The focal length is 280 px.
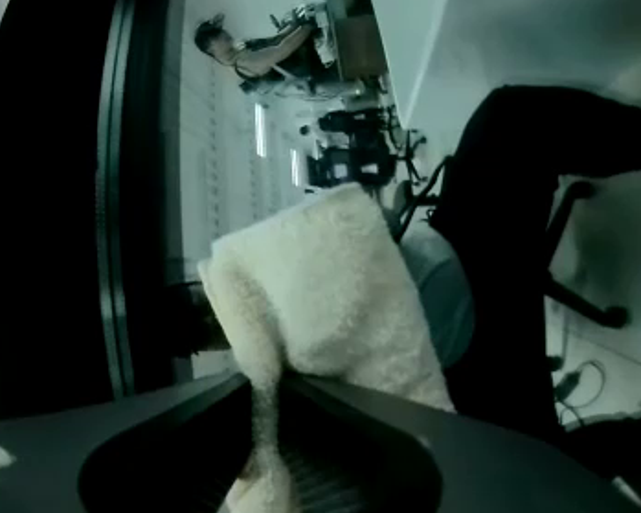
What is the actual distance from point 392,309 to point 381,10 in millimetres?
1151

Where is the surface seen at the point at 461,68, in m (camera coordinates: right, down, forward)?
(0.331, -0.405, 0.528)

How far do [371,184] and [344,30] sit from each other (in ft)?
6.280

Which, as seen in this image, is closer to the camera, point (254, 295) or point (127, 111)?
point (254, 295)

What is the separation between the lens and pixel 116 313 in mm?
159

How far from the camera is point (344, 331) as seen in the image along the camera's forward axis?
10.1cm

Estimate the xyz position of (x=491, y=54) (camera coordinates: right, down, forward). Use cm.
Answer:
(37.2, -40.3, 46.6)

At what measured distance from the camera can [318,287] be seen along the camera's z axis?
101mm

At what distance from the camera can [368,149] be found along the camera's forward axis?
2918 millimetres

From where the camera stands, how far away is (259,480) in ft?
0.312

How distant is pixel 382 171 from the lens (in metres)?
2.804

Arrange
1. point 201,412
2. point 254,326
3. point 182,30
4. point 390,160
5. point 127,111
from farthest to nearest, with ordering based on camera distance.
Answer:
1. point 390,160
2. point 182,30
3. point 127,111
4. point 254,326
5. point 201,412

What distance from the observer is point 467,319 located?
0.515m

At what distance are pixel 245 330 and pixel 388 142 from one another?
11.353ft

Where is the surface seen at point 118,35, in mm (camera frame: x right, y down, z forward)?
(-152, -174, 143)

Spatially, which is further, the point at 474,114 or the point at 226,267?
the point at 474,114

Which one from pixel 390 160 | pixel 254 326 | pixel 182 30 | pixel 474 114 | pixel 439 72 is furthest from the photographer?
pixel 390 160

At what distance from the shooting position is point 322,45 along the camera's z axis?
1157 millimetres

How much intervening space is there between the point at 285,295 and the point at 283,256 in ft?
0.047

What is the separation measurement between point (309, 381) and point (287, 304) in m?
0.029

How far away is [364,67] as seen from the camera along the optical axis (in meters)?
1.268

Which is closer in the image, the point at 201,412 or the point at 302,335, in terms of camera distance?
the point at 201,412

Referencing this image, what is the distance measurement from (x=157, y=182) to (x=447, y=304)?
514 millimetres
